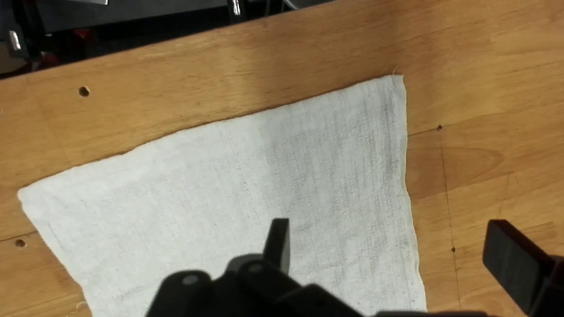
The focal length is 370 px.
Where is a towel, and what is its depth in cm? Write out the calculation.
Pixel: (249, 184)
Edges: (50, 249), (408, 192)
Size in the image = sqrt((408 - 50)^2 + (249 - 192)^2) = 363 px
Physical size ≈ 37.6 cm
Depth = focal length * physical size / size in the image = 370 * 37.6 / 363 = 38.3 cm
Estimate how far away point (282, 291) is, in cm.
10.1
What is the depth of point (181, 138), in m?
0.353
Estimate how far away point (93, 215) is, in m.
0.367
